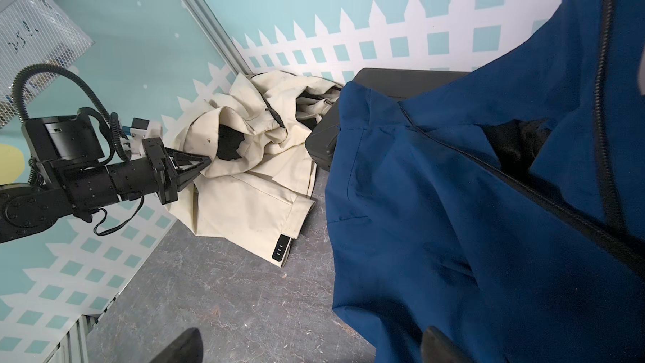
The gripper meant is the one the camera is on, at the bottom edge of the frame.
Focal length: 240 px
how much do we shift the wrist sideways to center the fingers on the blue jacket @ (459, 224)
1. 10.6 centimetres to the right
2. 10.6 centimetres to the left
1. 10.6 centimetres to the right
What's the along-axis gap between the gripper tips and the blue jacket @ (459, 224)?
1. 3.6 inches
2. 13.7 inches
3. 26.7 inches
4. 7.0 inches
1. 3.6 inches
